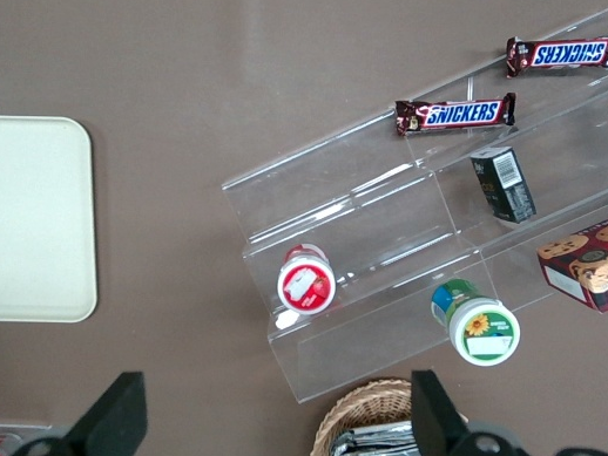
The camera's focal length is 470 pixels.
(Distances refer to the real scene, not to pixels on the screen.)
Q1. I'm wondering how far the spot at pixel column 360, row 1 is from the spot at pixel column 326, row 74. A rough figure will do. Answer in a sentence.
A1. The distance is about 9 centimetres.

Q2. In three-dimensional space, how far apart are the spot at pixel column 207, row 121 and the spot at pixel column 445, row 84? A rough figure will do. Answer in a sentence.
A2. It's about 29 centimetres.

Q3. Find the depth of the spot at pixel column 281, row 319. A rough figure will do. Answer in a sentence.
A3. I'd say 52 centimetres.

